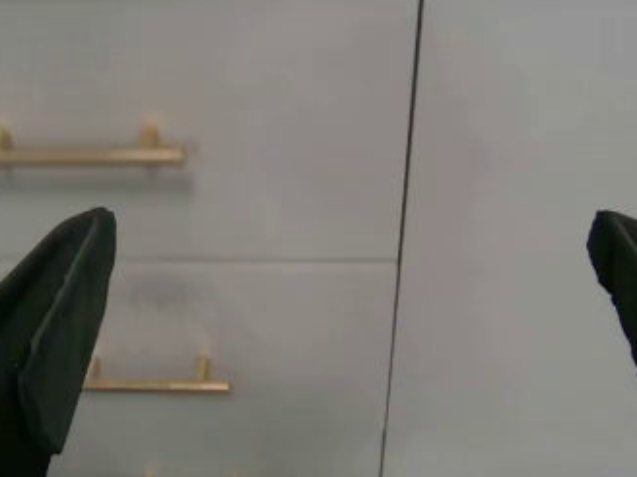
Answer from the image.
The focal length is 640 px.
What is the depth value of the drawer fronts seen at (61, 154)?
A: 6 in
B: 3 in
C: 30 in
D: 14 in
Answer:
D
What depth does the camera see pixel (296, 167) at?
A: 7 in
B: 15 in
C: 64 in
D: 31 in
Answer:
B
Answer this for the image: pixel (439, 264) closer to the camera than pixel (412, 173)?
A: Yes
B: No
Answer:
B
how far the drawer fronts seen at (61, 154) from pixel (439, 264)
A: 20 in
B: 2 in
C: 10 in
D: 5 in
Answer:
C
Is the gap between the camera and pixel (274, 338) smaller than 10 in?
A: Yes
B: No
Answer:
B
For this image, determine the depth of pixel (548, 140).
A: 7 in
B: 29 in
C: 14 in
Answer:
C
